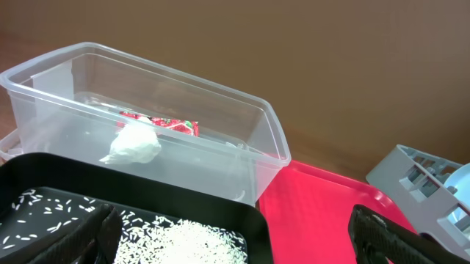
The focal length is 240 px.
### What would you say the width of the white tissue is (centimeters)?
Roughly 5.3 cm

